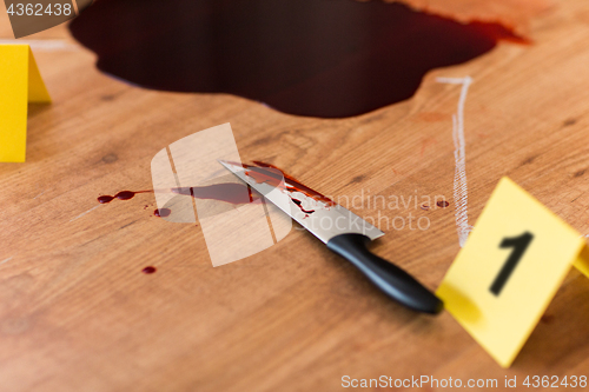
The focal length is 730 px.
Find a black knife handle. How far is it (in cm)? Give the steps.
Location: (385, 273)
Edges: (333, 237), (438, 312)
Size in the image = √((438 - 333)² + (312 - 237)²) = 129 px
Physical size ≈ 11.1 cm
Distance = focal length × physical size / size in the image = 730 × 11.1 / 129 = 62.8 cm
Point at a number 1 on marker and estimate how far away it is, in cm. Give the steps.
Location: (511, 259)
Edges: (494, 293), (525, 232)
Size in the image = √((525 - 494)² + (293 - 232)²) = 68 px
Physical size ≈ 5.3 cm
Distance = focal length × physical size / size in the image = 730 × 5.3 / 68 = 56.9 cm
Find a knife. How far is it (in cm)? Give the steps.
Location: (337, 231)
Edges: (219, 160), (438, 311)
Size in the image = √((438 - 219)² + (311 - 160)²) = 266 px
Physical size ≈ 25.2 cm
Distance = focal length × physical size / size in the image = 730 × 25.2 / 266 = 69.2 cm
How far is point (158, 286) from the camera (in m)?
0.67
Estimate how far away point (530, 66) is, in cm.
102.2
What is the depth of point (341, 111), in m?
0.92
